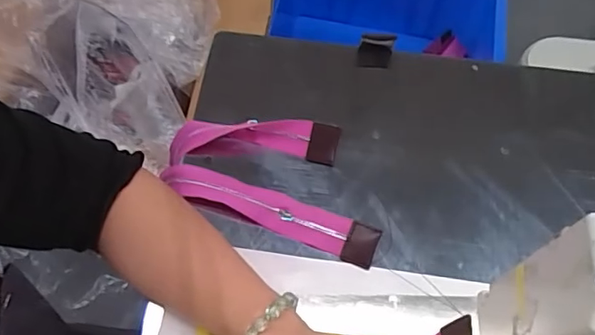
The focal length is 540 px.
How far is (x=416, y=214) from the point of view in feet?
1.555

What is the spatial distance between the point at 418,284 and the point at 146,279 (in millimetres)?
214

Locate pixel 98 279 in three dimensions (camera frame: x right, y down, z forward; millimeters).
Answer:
(-231, 130, 622)

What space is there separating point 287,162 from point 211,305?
6.47 inches

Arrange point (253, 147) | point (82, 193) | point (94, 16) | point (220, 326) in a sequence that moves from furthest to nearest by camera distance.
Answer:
point (94, 16)
point (253, 147)
point (82, 193)
point (220, 326)

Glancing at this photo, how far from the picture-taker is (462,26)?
0.959 m

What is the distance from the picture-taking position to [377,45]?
546 millimetres

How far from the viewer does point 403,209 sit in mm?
476

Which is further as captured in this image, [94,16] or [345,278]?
[94,16]

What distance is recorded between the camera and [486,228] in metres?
0.465

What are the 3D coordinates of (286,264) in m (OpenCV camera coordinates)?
(-0.009, 0.081, 0.444)

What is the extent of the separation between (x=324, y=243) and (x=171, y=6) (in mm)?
459

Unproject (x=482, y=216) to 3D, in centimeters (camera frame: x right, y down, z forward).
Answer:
(16.3, 4.3, 47.2)

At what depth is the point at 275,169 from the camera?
48.4 cm

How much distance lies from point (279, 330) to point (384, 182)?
0.612ft

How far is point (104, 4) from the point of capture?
2.407 feet

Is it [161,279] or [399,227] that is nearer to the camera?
[161,279]

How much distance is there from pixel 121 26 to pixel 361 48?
377 millimetres

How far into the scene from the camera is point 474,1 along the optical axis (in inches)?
36.24

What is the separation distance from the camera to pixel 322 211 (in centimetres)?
45.9

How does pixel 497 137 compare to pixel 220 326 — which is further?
pixel 497 137

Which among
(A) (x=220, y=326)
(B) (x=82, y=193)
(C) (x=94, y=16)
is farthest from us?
(C) (x=94, y=16)

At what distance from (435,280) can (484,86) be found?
21.2cm
